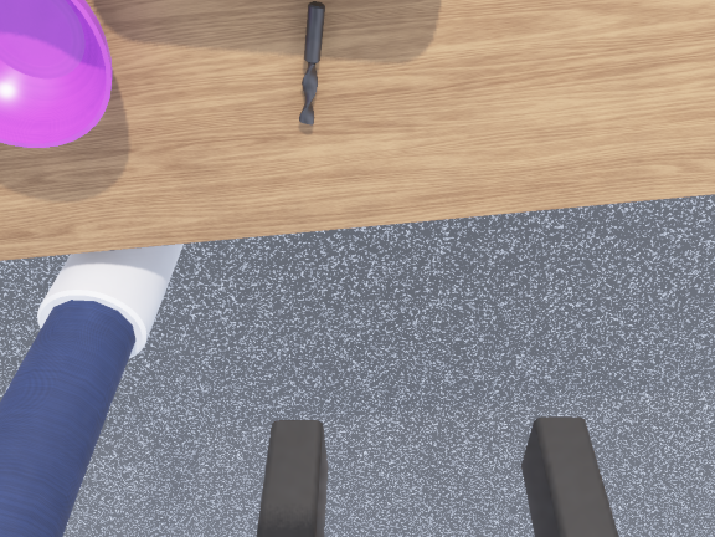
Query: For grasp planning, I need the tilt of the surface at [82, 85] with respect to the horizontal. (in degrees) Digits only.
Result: 46
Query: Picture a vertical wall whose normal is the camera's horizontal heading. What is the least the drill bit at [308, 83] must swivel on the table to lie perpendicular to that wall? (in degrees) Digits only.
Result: 6
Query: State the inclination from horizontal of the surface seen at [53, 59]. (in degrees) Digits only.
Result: 1
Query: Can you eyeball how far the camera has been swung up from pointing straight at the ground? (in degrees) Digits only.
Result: 41
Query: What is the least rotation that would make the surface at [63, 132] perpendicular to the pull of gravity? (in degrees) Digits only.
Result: 72
